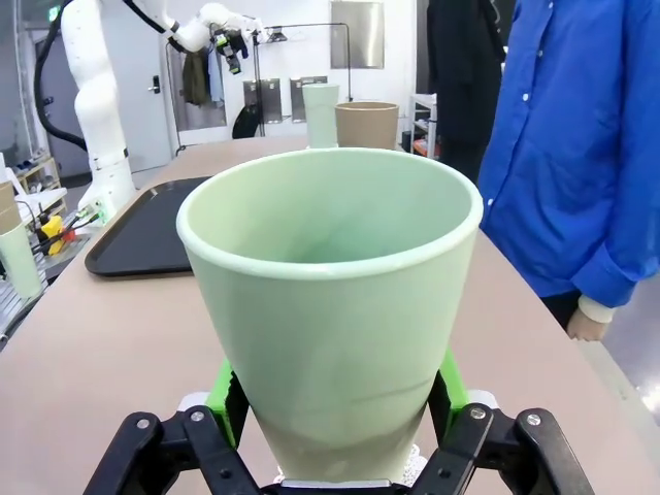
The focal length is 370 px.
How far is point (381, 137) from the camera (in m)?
0.45
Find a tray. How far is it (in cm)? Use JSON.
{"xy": [142, 244], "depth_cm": 48.3}
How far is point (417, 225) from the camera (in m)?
0.12
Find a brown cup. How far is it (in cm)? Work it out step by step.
Pixel: (365, 123)
Edge pixels: (337, 125), (397, 125)
Apparent size = 397 - 337 = 60 px
True size ≈ 7.7 cm
Distance from the camera = focal length × true size / apparent size = 370 × 7.7 / 60 = 47.5 cm
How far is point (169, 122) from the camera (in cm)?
380.7
